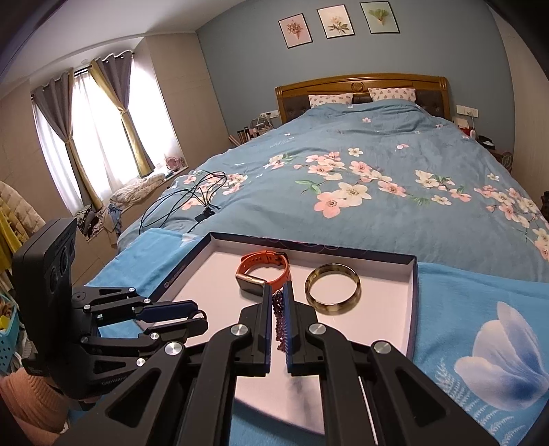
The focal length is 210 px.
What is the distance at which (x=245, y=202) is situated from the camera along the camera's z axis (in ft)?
1.859

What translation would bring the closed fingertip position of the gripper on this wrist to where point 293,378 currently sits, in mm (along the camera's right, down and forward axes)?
(15, 89, 28)

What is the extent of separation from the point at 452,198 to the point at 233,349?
63.4 centimetres

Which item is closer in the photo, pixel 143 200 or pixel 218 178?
pixel 218 178

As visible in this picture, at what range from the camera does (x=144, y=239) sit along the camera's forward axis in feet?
1.479

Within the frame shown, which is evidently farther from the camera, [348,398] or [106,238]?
[106,238]

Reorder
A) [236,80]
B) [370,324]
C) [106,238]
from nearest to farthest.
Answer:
[370,324]
[106,238]
[236,80]

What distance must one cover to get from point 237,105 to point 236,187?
216.7 centimetres

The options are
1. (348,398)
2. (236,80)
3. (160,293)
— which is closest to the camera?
(348,398)

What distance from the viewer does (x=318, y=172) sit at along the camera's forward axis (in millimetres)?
586

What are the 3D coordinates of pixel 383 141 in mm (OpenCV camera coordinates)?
(528, -472, 861)

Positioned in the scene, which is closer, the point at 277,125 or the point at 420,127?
the point at 420,127

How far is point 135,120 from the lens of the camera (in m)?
1.791

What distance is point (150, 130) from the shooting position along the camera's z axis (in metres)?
1.989

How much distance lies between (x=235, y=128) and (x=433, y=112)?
2.429 metres

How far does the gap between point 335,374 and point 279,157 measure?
2.887 feet

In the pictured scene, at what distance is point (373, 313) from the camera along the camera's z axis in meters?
0.188

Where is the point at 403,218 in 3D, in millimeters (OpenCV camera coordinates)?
(267, -41, 384)

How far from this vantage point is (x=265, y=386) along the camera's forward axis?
156 millimetres

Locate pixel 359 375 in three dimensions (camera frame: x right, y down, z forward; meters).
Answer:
(0.031, 0.051, 0.062)

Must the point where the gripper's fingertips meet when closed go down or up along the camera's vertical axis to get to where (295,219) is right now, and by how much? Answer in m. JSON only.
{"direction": "up", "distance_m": 0.078}

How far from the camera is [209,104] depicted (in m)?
2.302

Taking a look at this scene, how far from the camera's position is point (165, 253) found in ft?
1.223

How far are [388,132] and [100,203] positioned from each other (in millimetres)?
2662

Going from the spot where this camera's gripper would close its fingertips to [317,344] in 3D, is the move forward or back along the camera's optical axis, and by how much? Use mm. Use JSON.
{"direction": "back", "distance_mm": 58}

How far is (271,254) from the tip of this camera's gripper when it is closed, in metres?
0.144

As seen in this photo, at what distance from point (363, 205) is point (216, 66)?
2.889m
